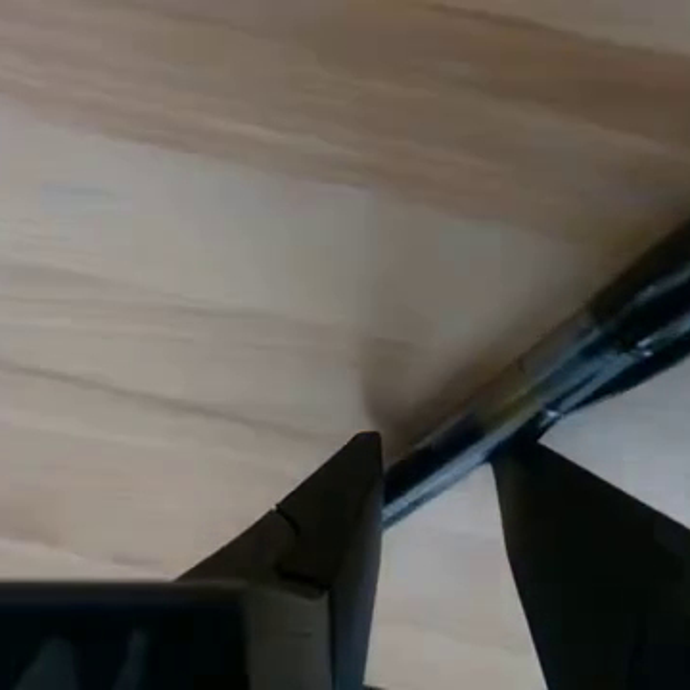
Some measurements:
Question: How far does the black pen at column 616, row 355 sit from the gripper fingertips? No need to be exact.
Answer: roughly 0.03 m

